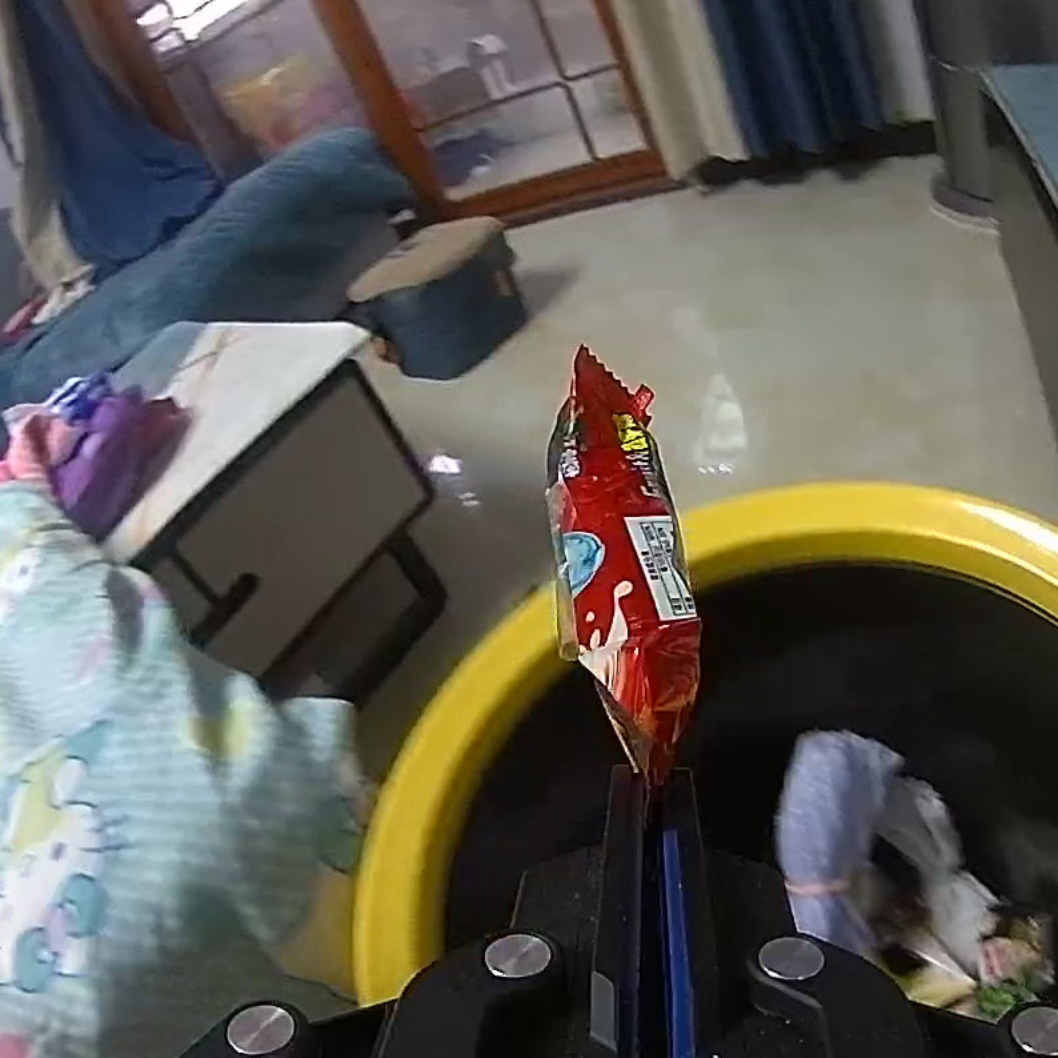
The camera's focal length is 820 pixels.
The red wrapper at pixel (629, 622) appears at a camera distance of 12.7 centimeters.
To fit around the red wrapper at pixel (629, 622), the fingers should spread 2.2 centimeters.
